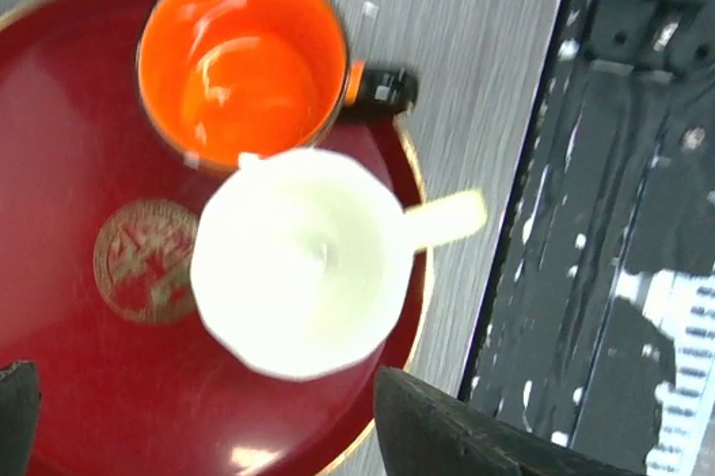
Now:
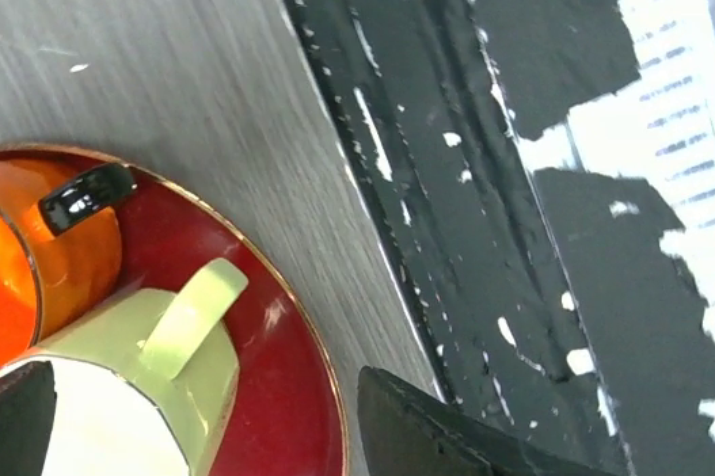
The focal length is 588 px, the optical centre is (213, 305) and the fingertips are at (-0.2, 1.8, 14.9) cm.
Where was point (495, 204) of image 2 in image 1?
[576, 300]
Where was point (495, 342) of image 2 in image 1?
[514, 397]
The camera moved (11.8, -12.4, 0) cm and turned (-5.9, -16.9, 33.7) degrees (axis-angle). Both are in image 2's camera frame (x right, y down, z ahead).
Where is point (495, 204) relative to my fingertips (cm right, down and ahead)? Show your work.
In image 1: (576, 300)
Lens distortion: small
Corrected for the turn = (576, 300) rotated by (5.9, 16.9, -33.7) degrees = (772, -90)
Parallax in y = -90 - 204 = -294 px
Pixels from centre = -90 - 305 = -395 px
Depth = (focal length · move down - pixels from centre · move ahead) / parallax = (588 · (-12.4) - (-395) · 0) / (-294) = (-7291.2 - 0) / (-294) = -7291.2 / (-294) = 24.8 cm
Right of the camera = (x - centre x) · depth / focal length = (495 - 213) · 24.8 / 588 = 11.9 cm
Down from the camera = (y - centre y) · depth / focal length = (204 - 305) · 24.8 / 588 = -4.3 cm
From the fingertips = (right, down, depth) - fingertips = (11.9, -4.3, 24.8) - (-0.2, 1.8, 14.9) = (12.1, -6.1, 9.9) cm
If I closed now, would that point be between the fingertips? no
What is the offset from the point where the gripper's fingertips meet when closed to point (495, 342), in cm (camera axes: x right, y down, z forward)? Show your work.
In image 1: (514, 397)
Lens distortion: small
Corrected for the turn = (514, 397) rotated by (5.9, 16.9, -33.7) degrees = (755, 69)
Parallax in y = 69 - 342 = -273 px
Pixels from centre = 69 - 305 = -236 px
Depth = (focal length · move down - pixels from centre · move ahead) / parallax = (588 · (-12.4) - (-236) · 0) / (-273) = (-7291.2 - 0) / (-273) = -7291.2 / (-273) = 26.7 cm
Right of the camera = (x - centre x) · depth / focal length = (495 - 213) · 26.7 / 588 = 12.8 cm
Down from the camera = (y - centre y) · depth / focal length = (342 - 305) · 26.7 / 588 = 1.7 cm
From the fingertips = (right, down, depth) - fingertips = (12.8, 1.7, 26.7) - (-0.2, 1.8, 14.9) = (13.0, -0.1, 11.8) cm
If I closed now, would that point be between the fingertips? no
